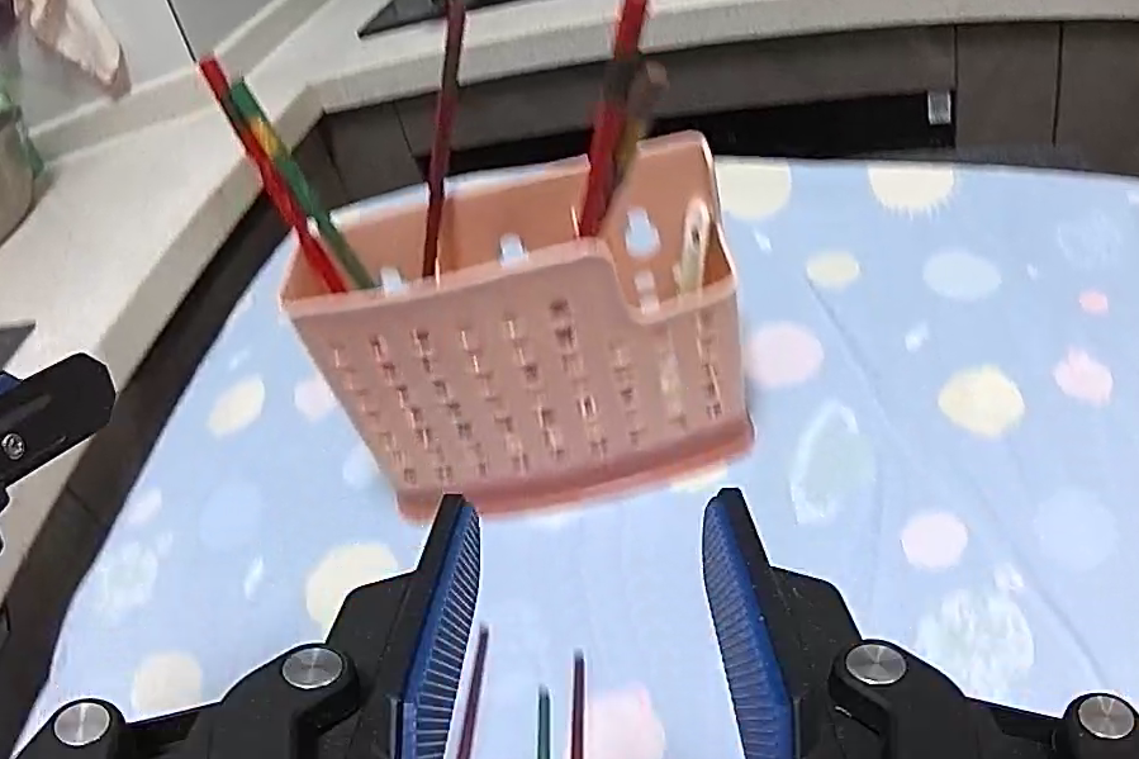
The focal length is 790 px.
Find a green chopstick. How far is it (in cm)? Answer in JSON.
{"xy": [243, 99], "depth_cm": 31.1}
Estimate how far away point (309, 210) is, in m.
0.334
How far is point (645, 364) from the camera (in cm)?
33.2
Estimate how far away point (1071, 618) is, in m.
0.270
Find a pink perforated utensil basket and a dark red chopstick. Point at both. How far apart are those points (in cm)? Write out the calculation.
Pink perforated utensil basket: pixel (554, 373), depth ~ 32.8 cm
Dark red chopstick: pixel (433, 219), depth ~ 33.5 cm
Offset across the image ~ 8.4 cm
Depth offset = 33.5 - 32.8 = 0.7 cm
Straight-line distance = sqrt(offset across the image**2 + depth offset**2) = sqrt(8.4**2 + 0.7**2) = 8.4 cm
